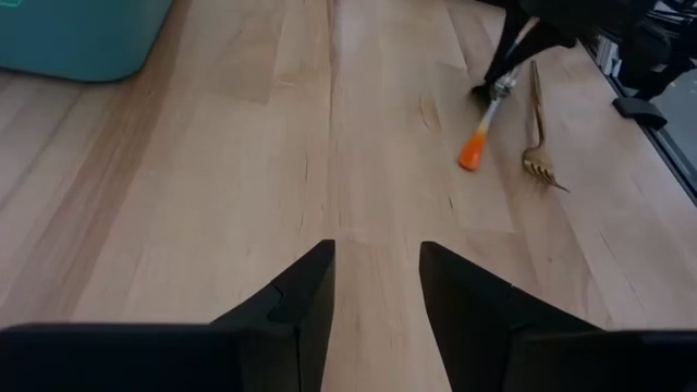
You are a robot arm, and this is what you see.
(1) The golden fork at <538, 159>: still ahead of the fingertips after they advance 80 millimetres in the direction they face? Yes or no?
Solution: yes
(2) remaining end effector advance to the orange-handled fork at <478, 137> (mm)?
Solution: approximately 191 millimetres
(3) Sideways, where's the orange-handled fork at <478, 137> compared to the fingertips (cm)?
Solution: right: 9.3 centimetres
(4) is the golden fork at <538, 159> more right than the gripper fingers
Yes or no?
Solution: yes
